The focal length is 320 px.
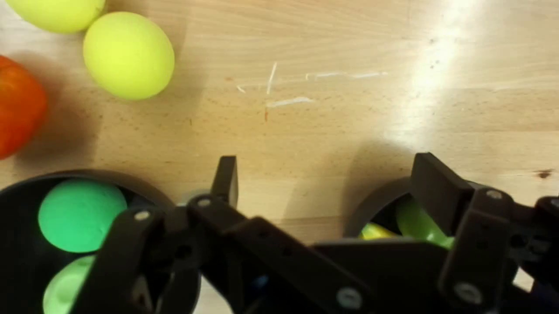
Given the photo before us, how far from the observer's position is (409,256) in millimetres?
86

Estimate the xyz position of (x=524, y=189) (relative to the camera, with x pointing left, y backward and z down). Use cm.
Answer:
(-25.7, -33.8, 3.3)

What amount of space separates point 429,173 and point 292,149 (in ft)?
0.55

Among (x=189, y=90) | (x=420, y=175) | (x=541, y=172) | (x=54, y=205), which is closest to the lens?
(x=420, y=175)

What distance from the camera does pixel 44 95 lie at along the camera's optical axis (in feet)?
0.82

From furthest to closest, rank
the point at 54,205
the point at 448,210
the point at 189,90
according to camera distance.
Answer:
the point at 189,90, the point at 54,205, the point at 448,210

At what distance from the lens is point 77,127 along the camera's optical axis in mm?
275

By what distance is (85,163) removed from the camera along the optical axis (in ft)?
0.93

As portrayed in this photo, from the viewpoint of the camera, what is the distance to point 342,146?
30.3 centimetres

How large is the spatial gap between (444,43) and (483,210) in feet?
0.78

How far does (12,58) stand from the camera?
10.16 inches

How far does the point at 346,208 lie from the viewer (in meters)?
0.32

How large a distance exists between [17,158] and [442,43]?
38.6 cm

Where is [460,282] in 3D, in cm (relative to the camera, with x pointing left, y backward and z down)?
(-3.9, -7.0, 2.7)

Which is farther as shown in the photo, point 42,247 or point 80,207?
point 42,247

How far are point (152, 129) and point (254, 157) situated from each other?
0.305 feet

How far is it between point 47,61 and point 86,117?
51 millimetres

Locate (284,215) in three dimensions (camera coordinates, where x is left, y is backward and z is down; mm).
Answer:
(-4, -313, 56)

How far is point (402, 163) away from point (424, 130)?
3.7 cm

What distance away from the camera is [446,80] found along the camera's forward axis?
29.8 centimetres

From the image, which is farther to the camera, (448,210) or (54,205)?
(54,205)

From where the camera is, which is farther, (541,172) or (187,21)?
(541,172)

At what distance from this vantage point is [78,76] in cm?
26.6
